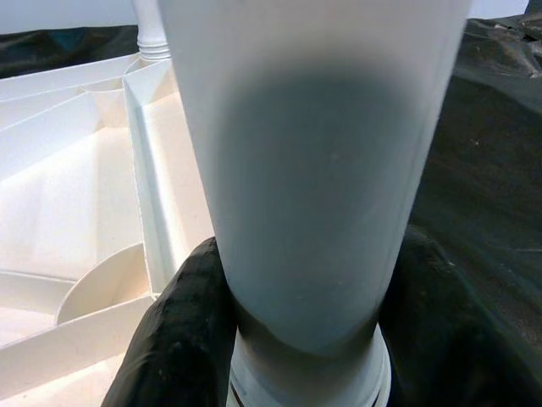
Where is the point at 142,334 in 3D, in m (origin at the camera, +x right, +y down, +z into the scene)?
(-0.023, 0.024, 0.060)

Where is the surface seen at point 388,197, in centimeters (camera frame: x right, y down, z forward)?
(1.8, 0.0, 5.3)

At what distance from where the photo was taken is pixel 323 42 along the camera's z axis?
1.75 inches

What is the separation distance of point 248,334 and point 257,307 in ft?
0.037

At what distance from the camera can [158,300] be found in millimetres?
66

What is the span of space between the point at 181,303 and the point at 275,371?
2.8cm

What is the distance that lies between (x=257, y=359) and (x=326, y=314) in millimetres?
25

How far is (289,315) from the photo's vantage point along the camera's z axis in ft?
0.203

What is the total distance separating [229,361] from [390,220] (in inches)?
1.64

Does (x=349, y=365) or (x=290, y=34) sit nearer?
(x=290, y=34)

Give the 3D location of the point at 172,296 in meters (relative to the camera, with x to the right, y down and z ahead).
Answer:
(-0.019, 0.018, 0.064)

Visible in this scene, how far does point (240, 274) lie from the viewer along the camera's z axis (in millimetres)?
62

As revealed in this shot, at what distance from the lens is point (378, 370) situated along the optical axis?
85mm

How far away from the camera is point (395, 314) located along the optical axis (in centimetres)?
6.6

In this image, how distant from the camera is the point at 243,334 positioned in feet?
0.242

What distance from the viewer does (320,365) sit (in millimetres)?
71

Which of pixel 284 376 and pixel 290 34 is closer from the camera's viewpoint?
pixel 290 34

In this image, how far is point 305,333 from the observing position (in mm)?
64
